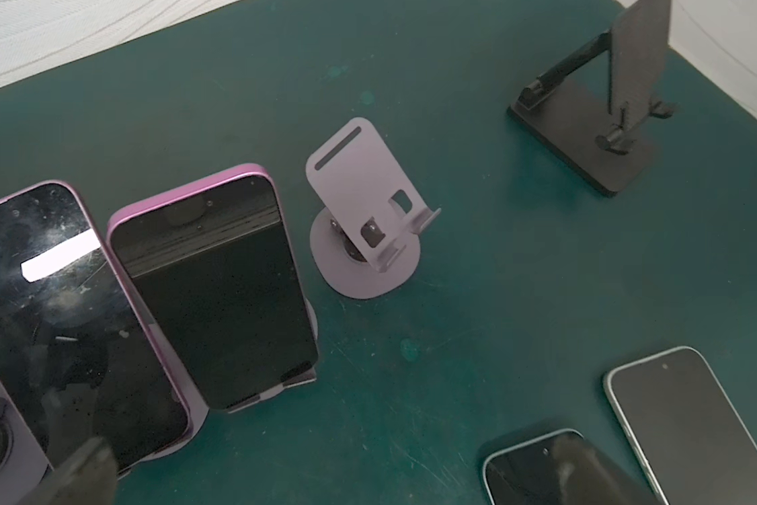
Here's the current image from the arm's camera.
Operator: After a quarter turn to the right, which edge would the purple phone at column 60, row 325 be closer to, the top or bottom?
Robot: Top
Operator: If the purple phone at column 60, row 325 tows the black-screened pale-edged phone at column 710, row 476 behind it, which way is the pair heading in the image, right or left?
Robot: Left
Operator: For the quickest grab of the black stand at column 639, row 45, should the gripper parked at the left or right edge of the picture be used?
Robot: Right
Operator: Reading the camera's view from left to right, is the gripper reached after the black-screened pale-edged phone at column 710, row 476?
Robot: No
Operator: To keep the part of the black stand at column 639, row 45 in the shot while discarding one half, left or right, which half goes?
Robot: Left
